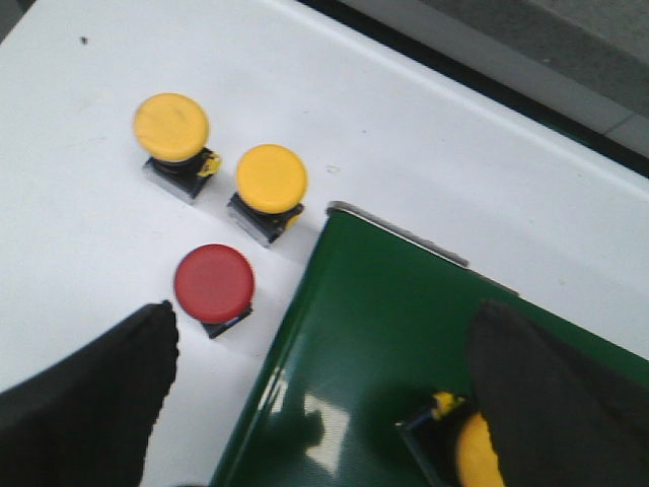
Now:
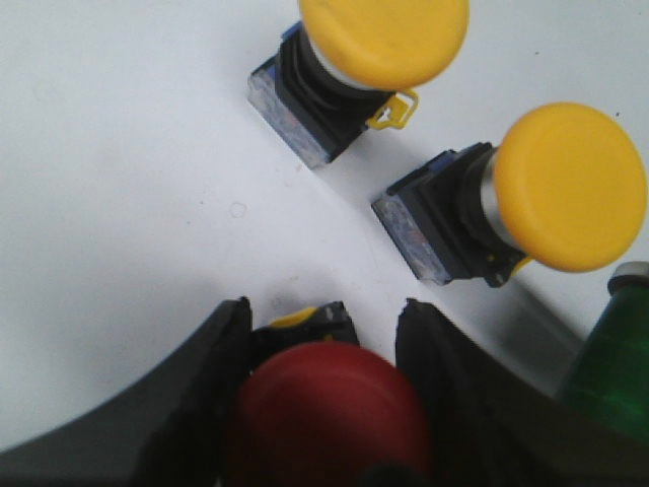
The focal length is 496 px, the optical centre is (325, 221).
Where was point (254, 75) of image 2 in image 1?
[144, 167]
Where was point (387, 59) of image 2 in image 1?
[174, 149]
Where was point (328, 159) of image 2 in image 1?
[191, 197]
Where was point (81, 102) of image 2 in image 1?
[62, 204]
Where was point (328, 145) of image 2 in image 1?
[186, 190]
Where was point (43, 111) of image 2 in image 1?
[44, 213]
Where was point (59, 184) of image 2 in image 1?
[60, 246]
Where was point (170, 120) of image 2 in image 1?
[109, 201]
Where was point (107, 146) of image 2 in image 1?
[80, 222]
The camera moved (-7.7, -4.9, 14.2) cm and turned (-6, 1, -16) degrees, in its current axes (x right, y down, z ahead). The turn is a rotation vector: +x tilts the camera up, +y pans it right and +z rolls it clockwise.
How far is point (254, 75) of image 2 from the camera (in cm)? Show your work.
In image 1: (144, 167)
Lens distortion: small
With the camera's turn undone = (144, 167) rotated by (6, -1, 16) degrees = (160, 63)
Disparity in x = 160 - 254 = -94 px
Pixels from centre = 160 - 325 = -165 px
Depth = (focal length * move right - pixels from centre * move ahead) / disparity = (496 * (-7.7) - (-165) * 14.2) / (-94) = (-3819.2 - (-2343)) / (-94) = -1476.2 / (-94) = 15.7 cm
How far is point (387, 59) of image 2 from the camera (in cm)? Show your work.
In image 1: (174, 149)
Lens distortion: small
With the camera's turn undone = (174, 149) rotated by (6, -1, 16) degrees = (195, 53)
Disparity in x = 195 - 387 = -192 px
Pixels from centre = 195 - 325 = -130 px
Depth = (focal length * move right - pixels from centre * move ahead) / disparity = (496 * (-7.7) - (-130) * 14.2) / (-192) = (-3819.2 - (-1846)) / (-192) = -1973.2 / (-192) = 10.3 cm
